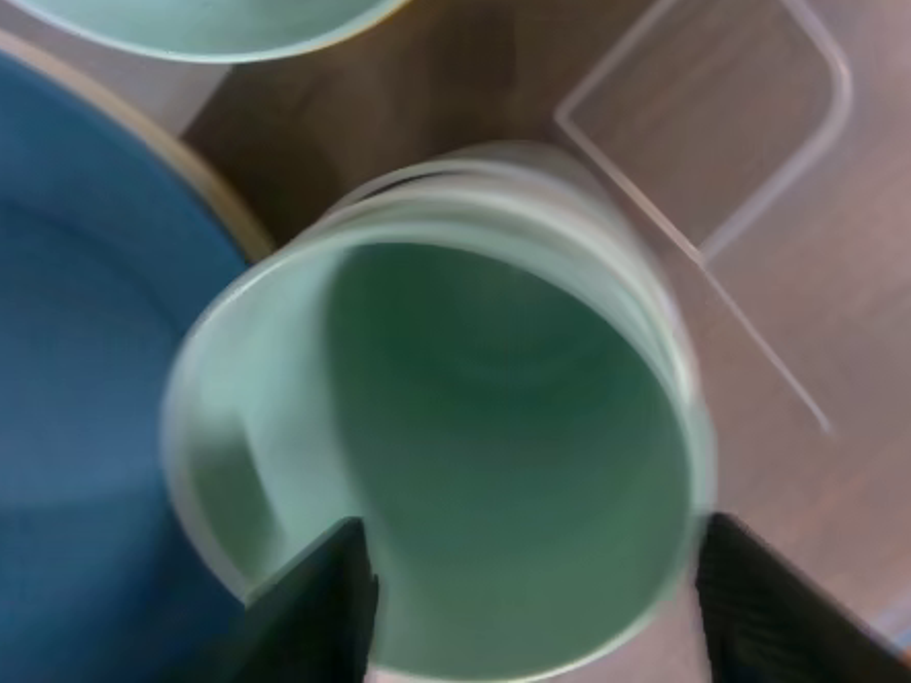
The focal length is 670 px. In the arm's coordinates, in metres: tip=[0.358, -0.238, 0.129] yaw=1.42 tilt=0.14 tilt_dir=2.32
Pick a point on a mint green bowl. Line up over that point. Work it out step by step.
Mint green bowl: pixel (214, 3)
Spot straight below the gripper: (504, 279)
Gap right in the picture ≈ -0.069 m
Gap up in the picture ≈ 0.080 m
Picture right, in the arm's axes = (cos(yaw), sin(yaw)) = (cos(1.42), sin(1.42)) = (0.150, 0.989)
Picture up, in the arm's axes = (-sin(yaw), cos(yaw)) = (-0.989, 0.150)
Move = gap right × picture right + gap up × picture up = -0.069 × (0.150, 0.989) + 0.080 × (-0.989, 0.150) = (-0.089, -0.056) m
Goal = tip + move = (0.358, -0.238) + (-0.089, -0.056) = (0.269, -0.294) m
Distance to move = √((-0.089)² + (-0.056)²) = 0.105 m
Lined up before the move (within 0.02 m)? 0.105 ≥ 0.02, so no
